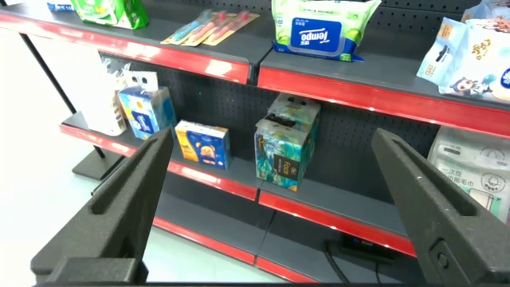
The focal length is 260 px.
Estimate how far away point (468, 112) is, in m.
0.414
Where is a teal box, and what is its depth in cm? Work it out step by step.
Position in the image: (147, 106)
Opposite edges: (126, 113), (173, 110)
Size in the image = sqrt((173 - 126)^2 + (113 - 110)^2) = 47 px
Physical size: about 14.4 cm
Distance = focal length * physical size / size in the image = 260 * 14.4 / 47 = 79.7 cm
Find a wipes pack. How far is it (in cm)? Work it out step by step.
Position in the image: (321, 26)
Opposite edges: (276, 30), (363, 30)
Size in the image = 363 - 276 = 87 px
Physical size: about 16.4 cm
Distance = focal length * physical size / size in the image = 260 * 16.4 / 87 = 49.0 cm
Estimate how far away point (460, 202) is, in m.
0.080
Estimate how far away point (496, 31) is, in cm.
36.2
